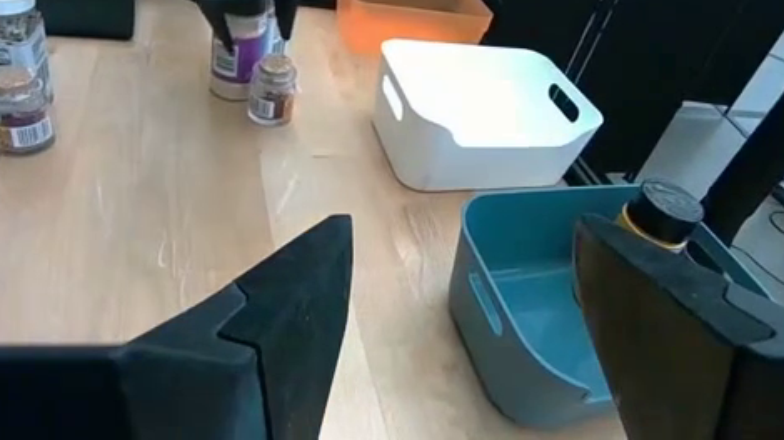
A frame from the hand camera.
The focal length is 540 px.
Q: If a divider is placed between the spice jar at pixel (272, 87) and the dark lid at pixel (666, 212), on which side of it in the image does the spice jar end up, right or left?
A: left
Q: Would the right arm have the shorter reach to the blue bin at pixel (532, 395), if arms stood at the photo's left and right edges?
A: yes
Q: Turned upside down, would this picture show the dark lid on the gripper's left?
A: yes
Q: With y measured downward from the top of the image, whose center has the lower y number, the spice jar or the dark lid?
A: the spice jar
